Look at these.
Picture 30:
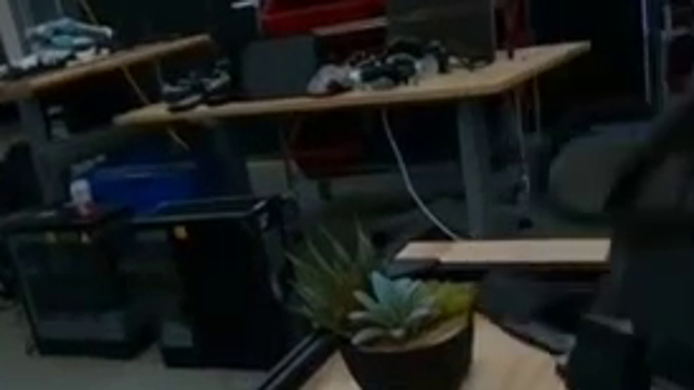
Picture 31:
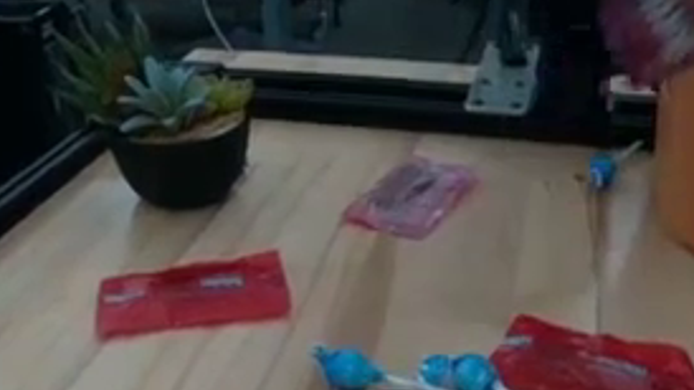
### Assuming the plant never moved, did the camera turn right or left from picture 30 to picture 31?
Right

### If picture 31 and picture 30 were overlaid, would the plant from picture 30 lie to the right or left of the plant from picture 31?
Right

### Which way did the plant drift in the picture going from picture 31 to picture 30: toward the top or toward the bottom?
Toward the bottom

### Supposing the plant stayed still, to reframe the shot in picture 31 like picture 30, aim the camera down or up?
Up

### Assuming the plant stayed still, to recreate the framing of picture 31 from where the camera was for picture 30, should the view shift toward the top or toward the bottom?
Toward the bottom

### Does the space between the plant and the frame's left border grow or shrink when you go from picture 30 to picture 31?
Shrink

